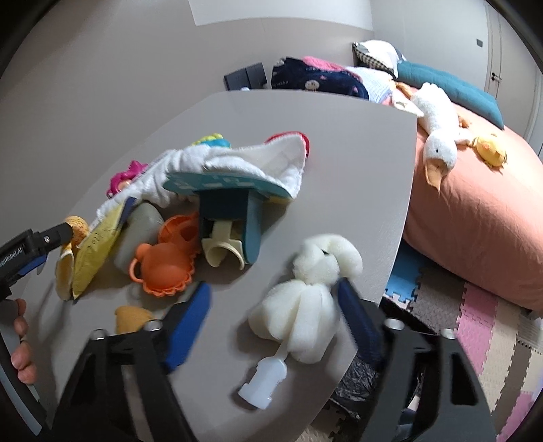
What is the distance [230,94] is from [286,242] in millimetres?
454

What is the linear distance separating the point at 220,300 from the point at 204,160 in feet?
0.359

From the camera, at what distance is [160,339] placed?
6.3 cm

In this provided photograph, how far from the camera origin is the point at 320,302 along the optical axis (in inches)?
3.88

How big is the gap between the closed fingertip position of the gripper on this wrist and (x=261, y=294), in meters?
0.011

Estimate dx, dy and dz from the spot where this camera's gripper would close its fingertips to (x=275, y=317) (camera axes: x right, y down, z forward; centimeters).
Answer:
(0.0, 0.7, -3.2)

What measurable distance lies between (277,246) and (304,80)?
0.561m

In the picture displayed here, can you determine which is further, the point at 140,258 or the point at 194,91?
the point at 194,91

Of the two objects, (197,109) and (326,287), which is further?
(197,109)

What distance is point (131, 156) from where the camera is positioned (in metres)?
0.324

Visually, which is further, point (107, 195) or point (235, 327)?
point (107, 195)

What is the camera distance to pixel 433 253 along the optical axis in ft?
2.368

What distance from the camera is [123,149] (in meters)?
0.338

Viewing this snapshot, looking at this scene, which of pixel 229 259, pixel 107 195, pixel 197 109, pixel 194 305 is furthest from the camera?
pixel 197 109

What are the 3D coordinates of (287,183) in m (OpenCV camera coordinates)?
(0.013, -0.041, 0.181)

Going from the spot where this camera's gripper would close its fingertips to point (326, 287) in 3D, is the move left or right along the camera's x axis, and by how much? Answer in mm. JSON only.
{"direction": "right", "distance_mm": 28}

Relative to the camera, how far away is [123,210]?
0.135 m

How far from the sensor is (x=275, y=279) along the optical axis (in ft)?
0.451

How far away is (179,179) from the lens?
11.1 cm

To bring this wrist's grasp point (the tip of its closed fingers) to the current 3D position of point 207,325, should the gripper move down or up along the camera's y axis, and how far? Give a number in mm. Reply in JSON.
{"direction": "down", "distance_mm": 27}

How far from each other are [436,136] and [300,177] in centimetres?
72.0

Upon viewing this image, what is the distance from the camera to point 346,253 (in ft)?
0.371

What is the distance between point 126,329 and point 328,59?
4.456ft

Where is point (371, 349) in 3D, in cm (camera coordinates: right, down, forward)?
(3.6, 4.3, 6.0)

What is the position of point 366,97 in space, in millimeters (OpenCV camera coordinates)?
(263, -373, 460)

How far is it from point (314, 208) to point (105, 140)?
0.429m

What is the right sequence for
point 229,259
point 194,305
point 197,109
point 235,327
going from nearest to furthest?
point 194,305, point 235,327, point 229,259, point 197,109
